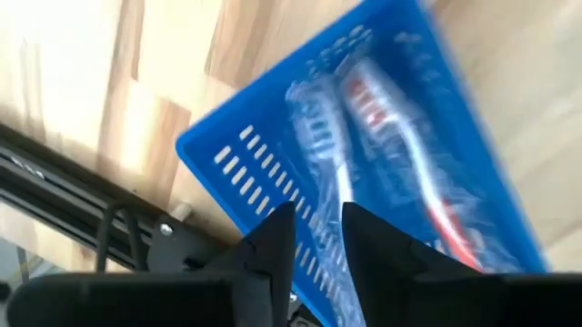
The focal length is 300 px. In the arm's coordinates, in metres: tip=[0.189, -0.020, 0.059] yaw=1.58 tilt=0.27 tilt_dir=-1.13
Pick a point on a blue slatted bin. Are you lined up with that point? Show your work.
Blue slatted bin: pixel (265, 183)
Spot straight below the gripper: (341, 142)
Error right in the image ≈ -0.039 m
Error up in the image ≈ -0.017 m
Image right, in the arm's axes = (cos(yaw), sin(yaw)) = (cos(1.58), sin(1.58)) = (-0.009, 1.000)
Image up, in the arm's axes = (-sin(yaw), cos(yaw)) = (-1.000, -0.009)
Move = error right × image right + error up × image up = -0.039 × (-0.009, 1.000) + (-0.017) × (-1.000, -0.009) = (0.017, -0.039) m
New position = tip + move = (0.189, -0.020) + (0.017, -0.039) = (0.206, -0.059) m
Length of the move = √(0.017² + (-0.039)²) = 0.043 m
Lined up (within 0.02 m)? 0.043 ≥ 0.02, so no
